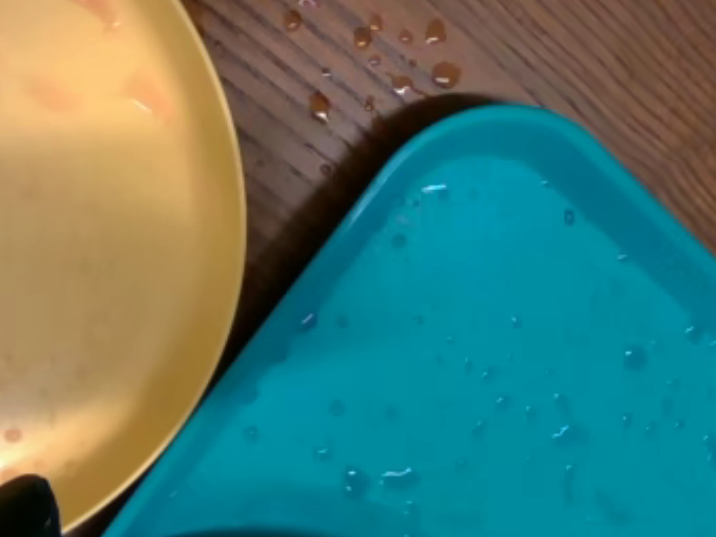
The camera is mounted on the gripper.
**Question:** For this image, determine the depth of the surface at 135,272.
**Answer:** Looks like 18.8 cm.

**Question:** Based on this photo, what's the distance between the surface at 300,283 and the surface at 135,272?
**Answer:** 4.4 cm or so.

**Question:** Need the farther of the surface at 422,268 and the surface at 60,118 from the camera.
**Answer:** The surface at 422,268 is farther.

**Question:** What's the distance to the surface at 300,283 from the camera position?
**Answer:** It's 19.5 cm away.

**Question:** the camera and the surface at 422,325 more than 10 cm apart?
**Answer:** Yes

